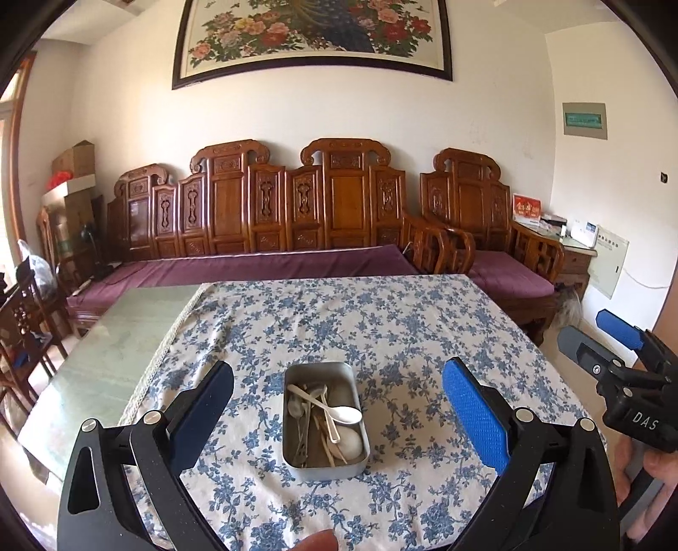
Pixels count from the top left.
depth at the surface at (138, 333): 23.1 inches
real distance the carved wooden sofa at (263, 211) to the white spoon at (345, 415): 51.5 inches
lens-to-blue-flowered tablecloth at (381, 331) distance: 25.1 inches
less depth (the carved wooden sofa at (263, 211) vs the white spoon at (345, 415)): the white spoon
